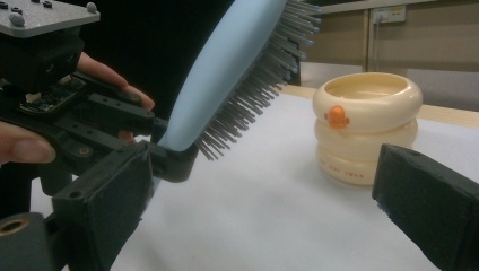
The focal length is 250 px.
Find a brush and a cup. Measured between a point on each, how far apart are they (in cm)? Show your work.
Brush: pixel (245, 64), depth ~ 12.0 cm
Cup: pixel (366, 103), depth ~ 22.6 cm
Offset across the image ~ 11.4 cm
Depth offset = 22.6 - 12.0 = 10.6 cm
Distance = sqrt(offset across the image**2 + depth offset**2) = sqrt(11.4**2 + 10.6**2) = 15.6 cm
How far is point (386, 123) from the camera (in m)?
0.23
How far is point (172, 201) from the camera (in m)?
0.31
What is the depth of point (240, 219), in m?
0.26
